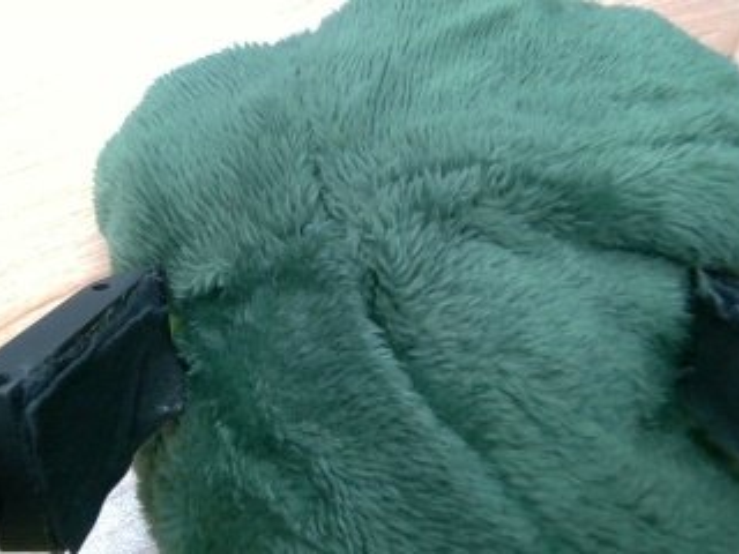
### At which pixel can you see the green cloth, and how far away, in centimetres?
[479, 287], 7.8 cm

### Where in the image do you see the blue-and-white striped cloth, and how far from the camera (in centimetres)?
I can't see the blue-and-white striped cloth here.

